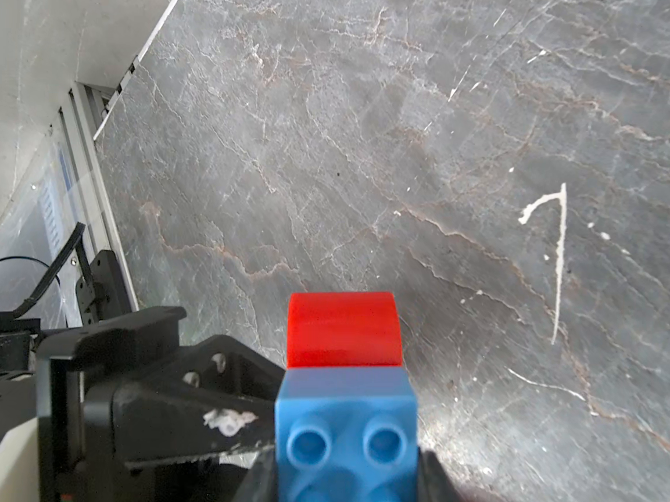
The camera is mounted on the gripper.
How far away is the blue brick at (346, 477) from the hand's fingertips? The gap between the jaw tips and the blue brick at (346, 477) is about 1.7 cm.
